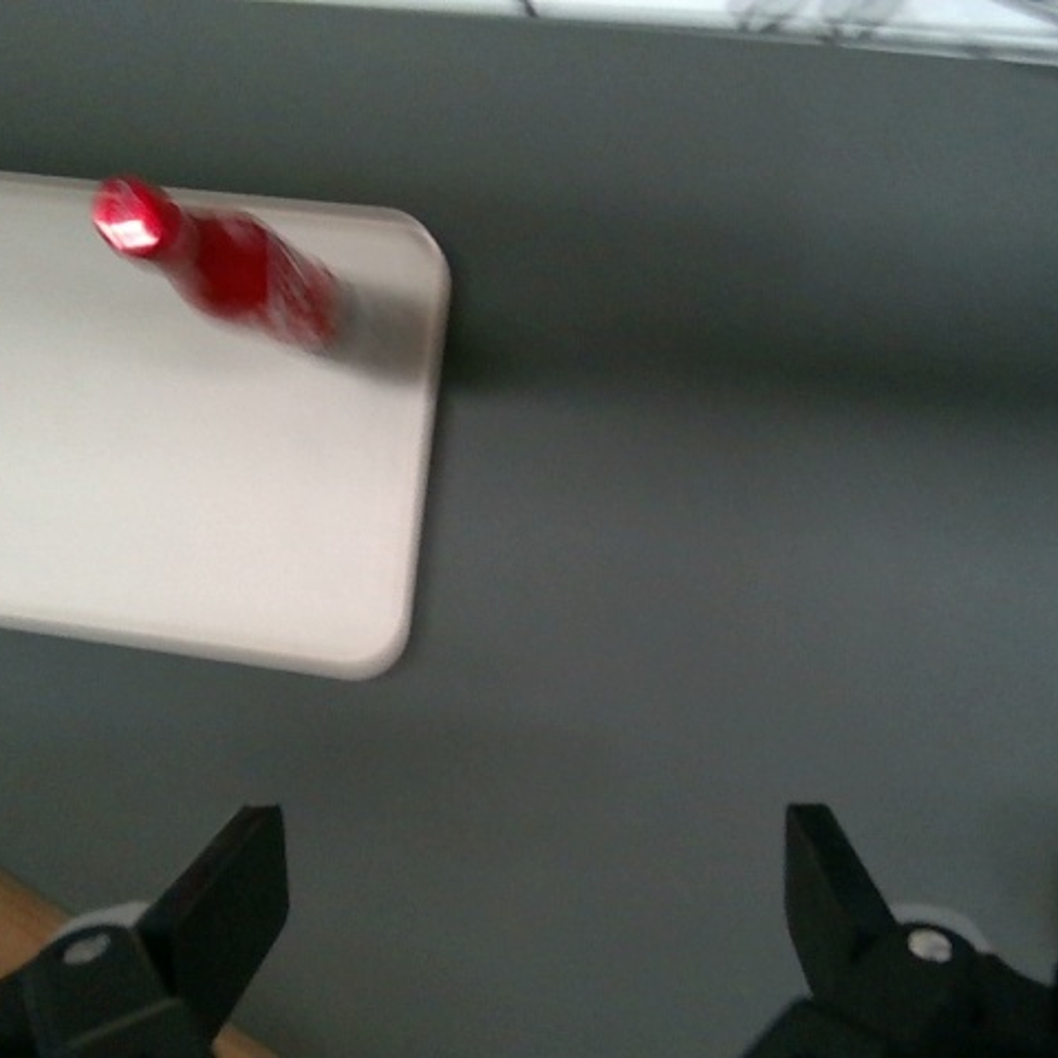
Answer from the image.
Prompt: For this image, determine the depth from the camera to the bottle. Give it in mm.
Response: about 371 millimeters

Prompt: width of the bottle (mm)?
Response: about 48 millimeters

